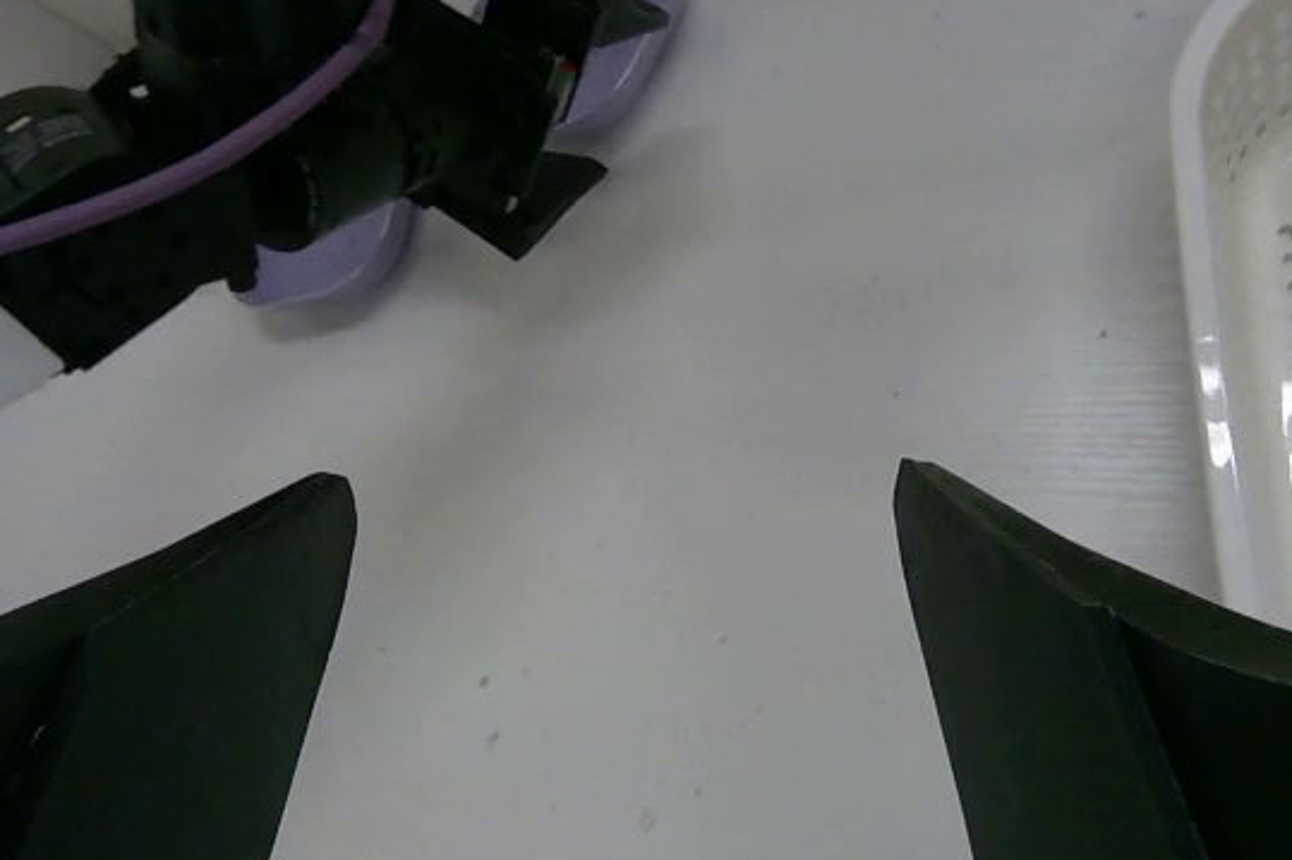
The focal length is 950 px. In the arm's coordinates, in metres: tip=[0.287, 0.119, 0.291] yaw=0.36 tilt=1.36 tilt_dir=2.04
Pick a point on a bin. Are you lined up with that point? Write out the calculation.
Bin: pixel (1264, 264)
Going straight down, the gripper lands at: (966, 684)
Gap right in the image ≈ 0.135 m
Gap up in the image ≈ 0.140 m
Image right, in the arm's axes = (cos(yaw), sin(yaw)) = (cos(0.36), sin(0.36)) = (0.936, 0.352)
Image up, in the arm's axes = (-sin(yaw), cos(yaw)) = (-0.352, 0.936)
Move = gap right × image right + gap up × image up = 0.135 × (0.936, 0.352) + 0.140 × (-0.352, 0.936) = (0.077, 0.179) m
Goal = tip + move = (0.287, 0.119) + (0.077, 0.179) = (0.364, 0.298) m
Distance to move = √(0.077² + 0.179²) = 0.195 m
Lined up (within 0.02 m)? 0.195 ≥ 0.02, so no
